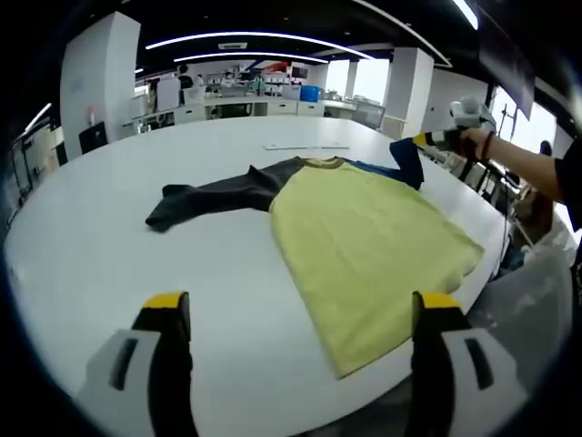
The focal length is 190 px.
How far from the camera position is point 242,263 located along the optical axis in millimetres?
218

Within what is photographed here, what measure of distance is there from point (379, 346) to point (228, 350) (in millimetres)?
146

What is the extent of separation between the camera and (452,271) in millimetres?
221

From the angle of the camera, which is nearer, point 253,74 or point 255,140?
point 255,140

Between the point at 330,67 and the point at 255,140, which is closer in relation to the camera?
the point at 255,140

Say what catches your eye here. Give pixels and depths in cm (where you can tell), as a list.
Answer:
- tabletop [109, 227]
- garment [364, 246]: 25.7 cm

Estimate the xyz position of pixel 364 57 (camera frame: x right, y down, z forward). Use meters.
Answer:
(2.100, -5.008, 4.379)

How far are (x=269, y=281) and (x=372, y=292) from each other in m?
0.119

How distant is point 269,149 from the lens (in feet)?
1.747

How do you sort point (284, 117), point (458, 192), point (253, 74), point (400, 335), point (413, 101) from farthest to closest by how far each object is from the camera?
1. point (253, 74)
2. point (413, 101)
3. point (284, 117)
4. point (458, 192)
5. point (400, 335)

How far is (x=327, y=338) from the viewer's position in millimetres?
154

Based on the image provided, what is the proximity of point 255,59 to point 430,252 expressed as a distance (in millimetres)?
7072

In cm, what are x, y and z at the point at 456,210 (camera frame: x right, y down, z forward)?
(41.9, -0.8, 38.1)

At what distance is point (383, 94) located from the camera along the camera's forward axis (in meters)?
4.388

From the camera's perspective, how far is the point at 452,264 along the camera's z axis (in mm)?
233

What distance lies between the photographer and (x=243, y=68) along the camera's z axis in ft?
15.673

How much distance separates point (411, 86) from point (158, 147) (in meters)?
4.647

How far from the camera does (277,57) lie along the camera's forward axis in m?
4.980
